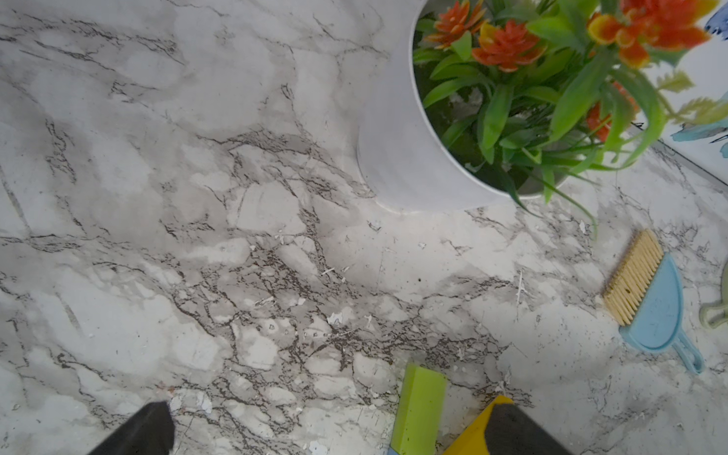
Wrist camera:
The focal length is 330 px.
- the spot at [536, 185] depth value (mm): 191
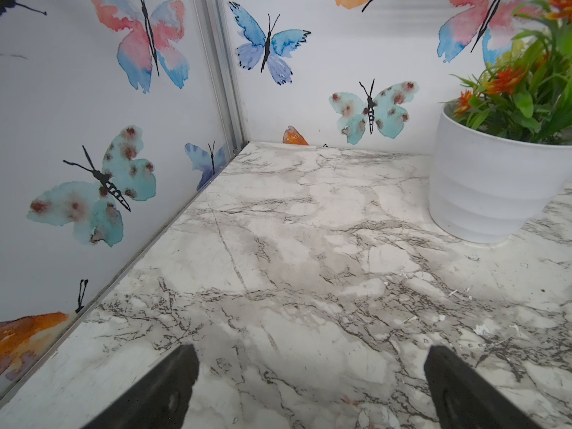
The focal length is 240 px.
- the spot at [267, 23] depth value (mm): 416
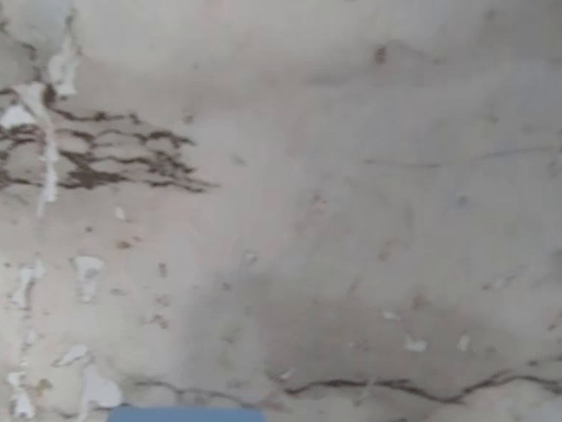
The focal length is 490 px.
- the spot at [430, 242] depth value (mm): 112
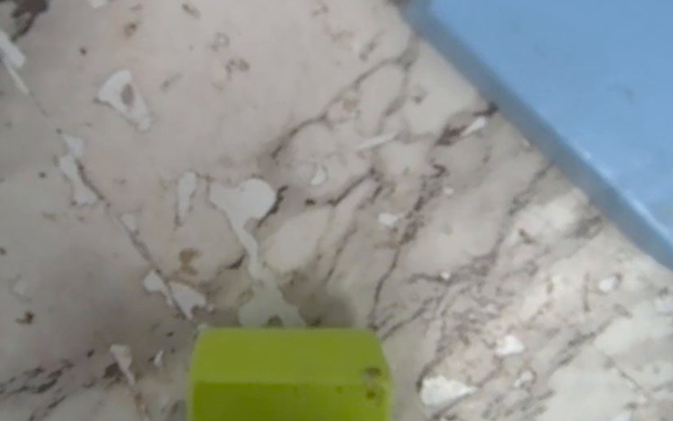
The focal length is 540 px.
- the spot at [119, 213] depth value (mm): 91
